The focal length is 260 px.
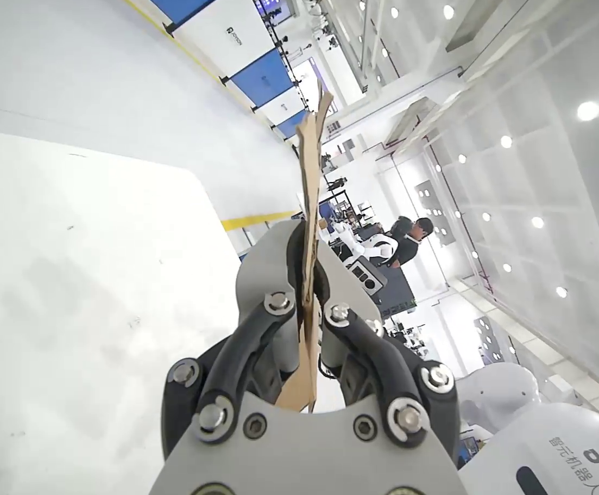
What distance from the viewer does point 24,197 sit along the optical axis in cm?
32.7

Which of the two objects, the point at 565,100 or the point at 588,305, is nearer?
the point at 565,100

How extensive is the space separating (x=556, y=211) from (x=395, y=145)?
13.908 feet

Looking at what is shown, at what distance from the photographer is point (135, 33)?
7.273 ft

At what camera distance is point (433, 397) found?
0.217ft

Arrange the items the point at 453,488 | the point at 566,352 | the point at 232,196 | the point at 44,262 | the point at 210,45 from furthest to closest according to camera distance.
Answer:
the point at 566,352 > the point at 210,45 > the point at 232,196 > the point at 44,262 > the point at 453,488

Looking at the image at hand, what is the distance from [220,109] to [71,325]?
3.795 metres

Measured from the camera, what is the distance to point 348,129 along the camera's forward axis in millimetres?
5910

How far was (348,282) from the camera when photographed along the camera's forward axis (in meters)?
0.104

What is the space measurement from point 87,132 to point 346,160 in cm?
671.0

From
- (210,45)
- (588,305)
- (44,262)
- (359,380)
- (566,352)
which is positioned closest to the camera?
(359,380)

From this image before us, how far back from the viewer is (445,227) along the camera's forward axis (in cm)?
727.4

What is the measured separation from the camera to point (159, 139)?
76.89 inches

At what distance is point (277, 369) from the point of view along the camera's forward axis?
0.092 m

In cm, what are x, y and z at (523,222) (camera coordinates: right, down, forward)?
(478.4, -52.9, 520.6)

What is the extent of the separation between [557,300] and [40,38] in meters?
8.187

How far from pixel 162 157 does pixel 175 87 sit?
112.3cm

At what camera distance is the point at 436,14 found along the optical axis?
14.235 feet

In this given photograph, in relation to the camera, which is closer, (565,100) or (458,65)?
(565,100)

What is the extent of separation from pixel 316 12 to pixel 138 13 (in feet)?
16.496

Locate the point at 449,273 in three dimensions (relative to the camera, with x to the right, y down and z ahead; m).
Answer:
(4.337, 0.760, 7.285)

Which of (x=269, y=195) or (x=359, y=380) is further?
(x=269, y=195)

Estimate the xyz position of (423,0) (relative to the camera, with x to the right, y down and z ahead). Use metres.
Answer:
(2.277, -4.555, 4.402)
